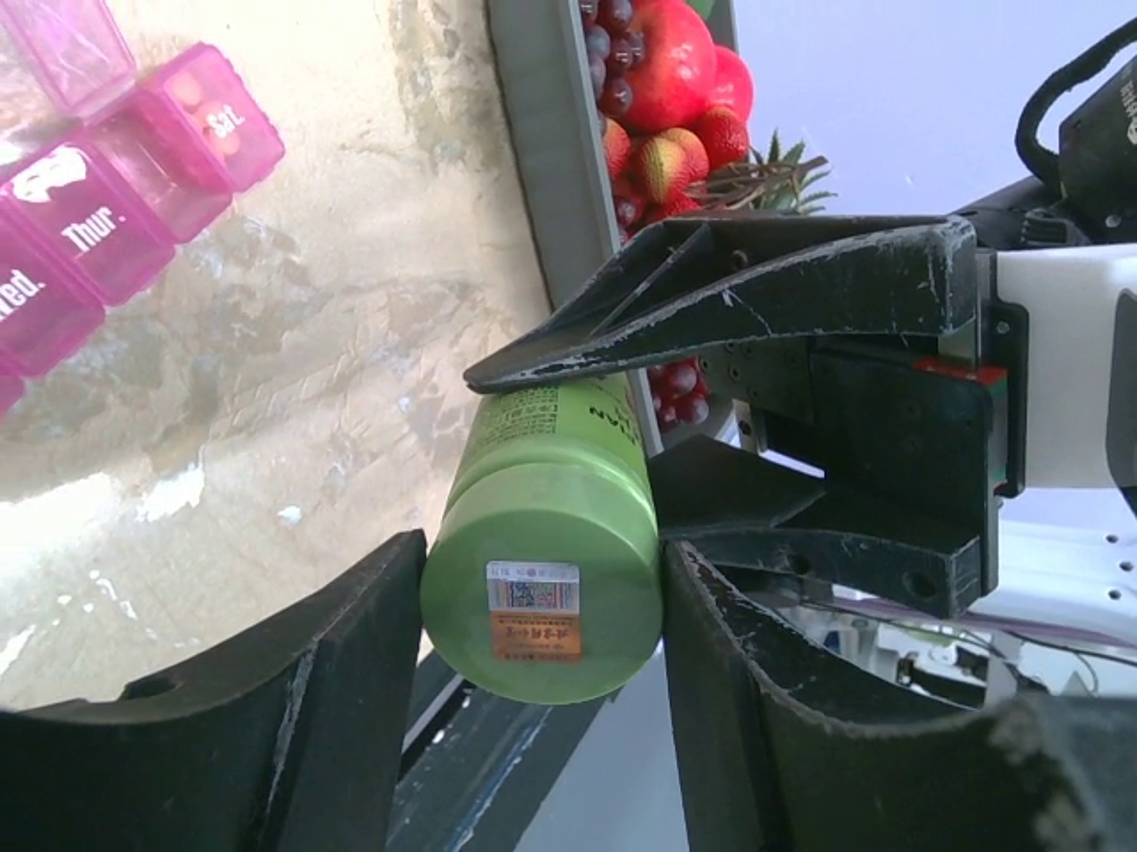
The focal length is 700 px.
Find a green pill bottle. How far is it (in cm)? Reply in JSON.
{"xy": [542, 599], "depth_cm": 13.5}
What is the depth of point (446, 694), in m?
0.371
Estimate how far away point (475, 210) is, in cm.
36.1
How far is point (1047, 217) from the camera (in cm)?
19.4
